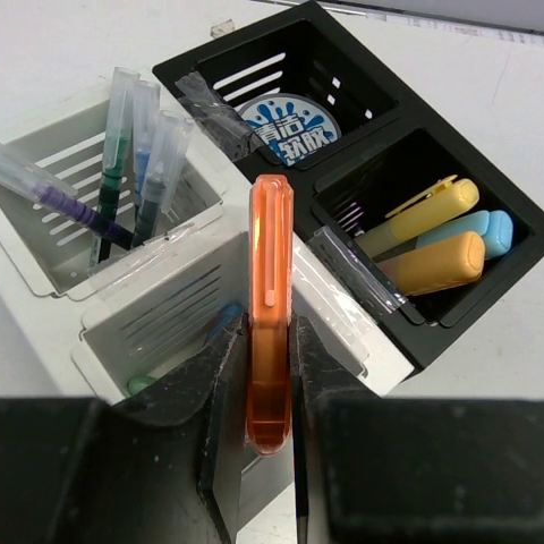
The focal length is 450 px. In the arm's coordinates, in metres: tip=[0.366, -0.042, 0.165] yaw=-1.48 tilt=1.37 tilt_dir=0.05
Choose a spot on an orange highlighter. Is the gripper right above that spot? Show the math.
Orange highlighter: pixel (271, 307)
Going straight down, the gripper lands at: (271, 326)
Gap right in the image ≈ -0.003 m
Gap up in the image ≈ -0.001 m
Image right, in the arm's axes = (cos(yaw), sin(yaw)) = (cos(-1.48), sin(-1.48)) = (0.091, -0.996)
Image up, in the arm's axes = (-sin(yaw), cos(yaw)) = (0.996, 0.091)
Move = gap right · image right + gap up · image up = -0.003 · (0.091, -0.996) + (-0.001) · (0.996, 0.091) = (-0.001, 0.003) m
Target = tip + move = (0.366, -0.042) + (-0.001, 0.003) = (0.365, -0.039) m
Distance to move = √((-0.001)² + 0.003²) = 0.003 m
Lined up (within 0.02 m)? 0.003 < 0.02, so yes
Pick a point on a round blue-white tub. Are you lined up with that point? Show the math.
Round blue-white tub: pixel (287, 125)
Going straight down, the gripper lands at: (271, 326)
Gap right in the image ≈ 0.012 m
Gap up in the image ≈ 0.143 m
Image right, in the arm's axes = (cos(yaw), sin(yaw)) = (cos(-1.48), sin(-1.48)) = (0.091, -0.996)
Image up, in the arm's axes = (-sin(yaw), cos(yaw)) = (0.996, 0.091)
Move = gap right · image right + gap up · image up = 0.012 · (0.091, -0.996) + 0.143 · (0.996, 0.091) = (0.144, 0.001) m
Target = tip + move = (0.366, -0.042) + (0.144, 0.001) = (0.510, -0.041) m
Distance to move = √(0.144² + 0.001²) = 0.144 m
Lined up (within 0.02 m)? 0.144 ≥ 0.02, so no
